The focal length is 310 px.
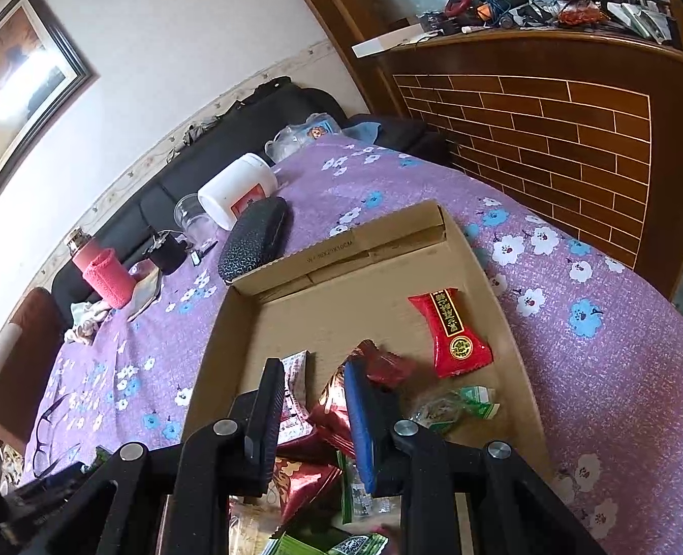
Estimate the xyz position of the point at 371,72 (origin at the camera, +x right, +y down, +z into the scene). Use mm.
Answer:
(176, -1024, 1317)

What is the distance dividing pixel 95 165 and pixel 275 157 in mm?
1061

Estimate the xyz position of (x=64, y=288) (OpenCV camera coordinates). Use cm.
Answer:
(-151.7, 5.1, 122.0)

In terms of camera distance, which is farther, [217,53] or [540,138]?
[217,53]

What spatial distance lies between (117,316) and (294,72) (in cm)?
153.4

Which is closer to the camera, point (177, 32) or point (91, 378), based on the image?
point (91, 378)

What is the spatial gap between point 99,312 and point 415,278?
2.142 ft

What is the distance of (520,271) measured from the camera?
0.192 metres

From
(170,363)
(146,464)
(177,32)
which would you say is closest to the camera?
(146,464)

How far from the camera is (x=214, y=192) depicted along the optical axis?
42.4cm

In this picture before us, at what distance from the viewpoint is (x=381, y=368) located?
168mm

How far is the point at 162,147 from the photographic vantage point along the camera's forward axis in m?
1.350

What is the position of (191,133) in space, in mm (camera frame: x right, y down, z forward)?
(-742, -742, 1335)

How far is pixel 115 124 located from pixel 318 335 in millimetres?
1709

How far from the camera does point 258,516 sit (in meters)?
0.136

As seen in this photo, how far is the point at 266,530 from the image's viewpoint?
0.127m

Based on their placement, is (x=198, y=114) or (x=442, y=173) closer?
(x=442, y=173)

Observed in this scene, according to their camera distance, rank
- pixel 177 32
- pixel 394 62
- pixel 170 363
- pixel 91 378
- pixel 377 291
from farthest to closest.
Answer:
1. pixel 177 32
2. pixel 394 62
3. pixel 91 378
4. pixel 170 363
5. pixel 377 291

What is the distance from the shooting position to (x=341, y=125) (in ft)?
4.310

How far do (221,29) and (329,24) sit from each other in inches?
22.30

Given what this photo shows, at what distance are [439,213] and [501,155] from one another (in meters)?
0.778

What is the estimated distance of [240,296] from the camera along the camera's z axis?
29.2cm

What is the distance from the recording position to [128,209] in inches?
49.96
